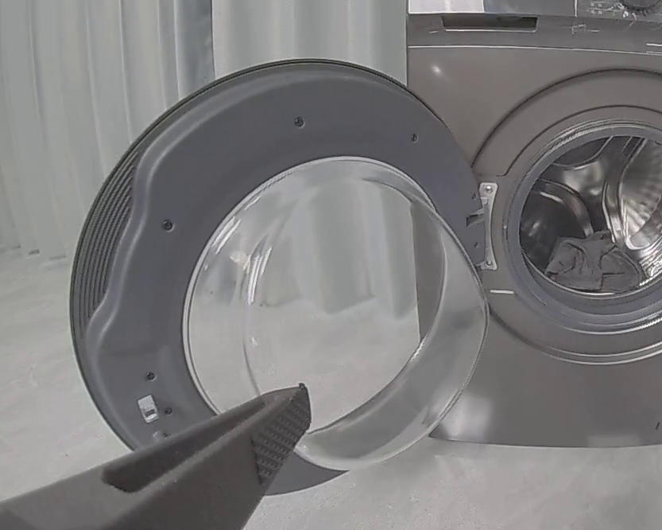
**Which has more distance from the camera: the spot at pixel column 548, row 388 or the spot at pixel column 313, row 227?**
The farther one is the spot at pixel column 313, row 227.

**What's the straight distance from the spot at pixel column 182, row 176 over to the spot at pixel column 301, row 50? Give it in m. Round it.**
Looks like 0.80 meters.

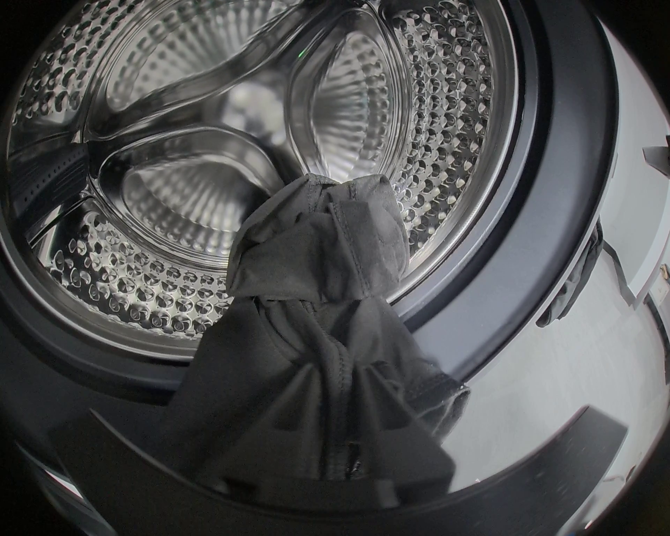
**Which has more distance from the camera: the spot at pixel column 432, row 328 or the spot at pixel column 412, row 115?**
The farther one is the spot at pixel column 412, row 115.

**What's the straight distance from the spot at pixel column 481, row 176 over to the spot at pixel column 224, row 116? Give it in m. Round it.**
Looks like 0.28 meters.

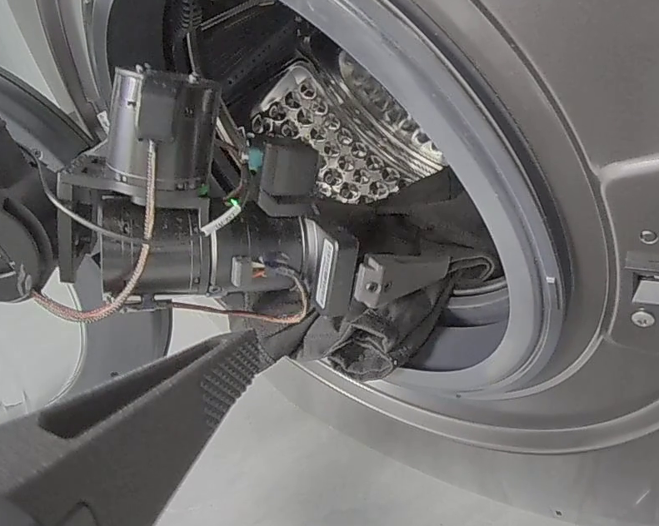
**Which has more distance from the camera: the spot at pixel column 513, row 459 or the spot at pixel column 331, row 469?**
The farther one is the spot at pixel column 331, row 469.

**What's the straight distance from the spot at pixel column 556, row 411 over to the spot at pixel column 402, row 422? Give it in m. Round it.**
Looks like 0.20 meters.

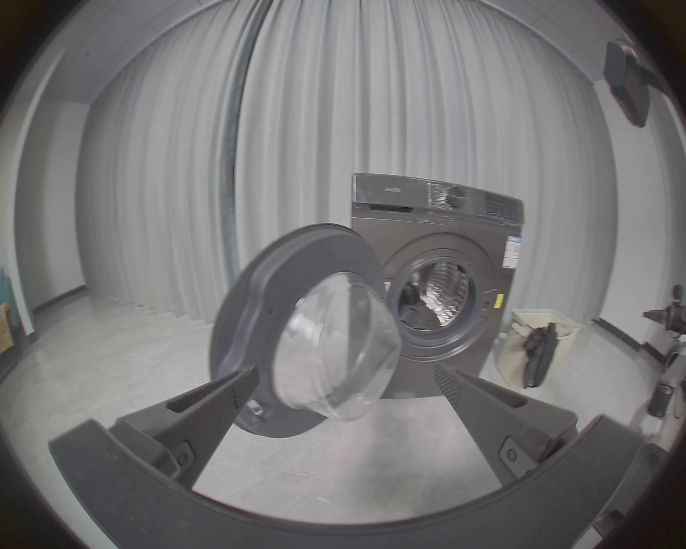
**Which has more distance from the camera: the spot at pixel column 286, row 372 or the spot at pixel column 196, row 172?**
The farther one is the spot at pixel column 196, row 172.

**What's the straight distance from the spot at pixel column 196, row 172 over to the spot at pixel column 247, row 138? Give it in m. Round it.**
Looks like 0.39 meters.

